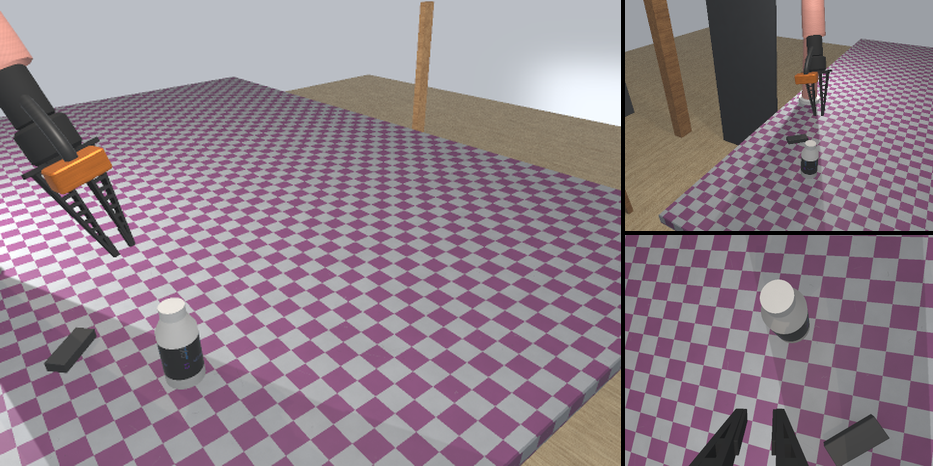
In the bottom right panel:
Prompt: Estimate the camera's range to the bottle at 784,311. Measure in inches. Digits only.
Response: 6.0

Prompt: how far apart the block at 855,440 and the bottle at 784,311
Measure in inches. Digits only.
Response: 6.8

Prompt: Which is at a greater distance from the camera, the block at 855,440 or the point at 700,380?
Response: point at 700,380

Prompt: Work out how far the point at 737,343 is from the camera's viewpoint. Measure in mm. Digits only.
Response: 271

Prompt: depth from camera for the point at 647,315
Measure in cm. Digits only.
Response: 31.1

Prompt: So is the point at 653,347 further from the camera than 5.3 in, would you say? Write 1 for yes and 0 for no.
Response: 1

